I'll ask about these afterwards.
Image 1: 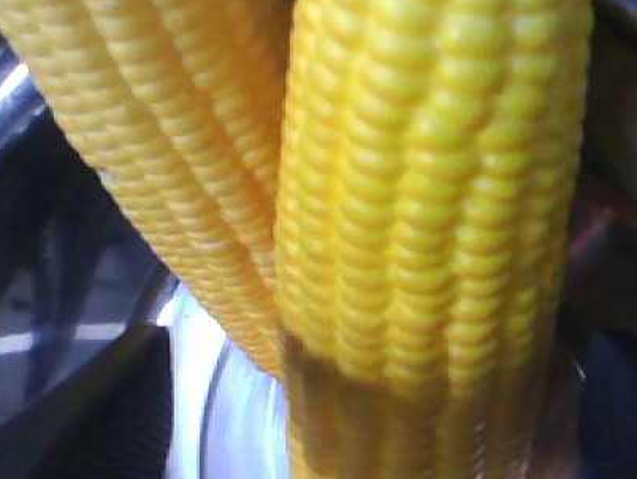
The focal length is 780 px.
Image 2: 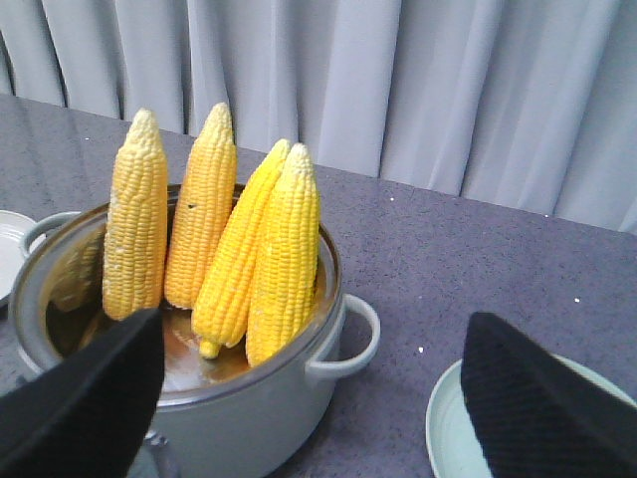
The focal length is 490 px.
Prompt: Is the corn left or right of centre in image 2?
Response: left

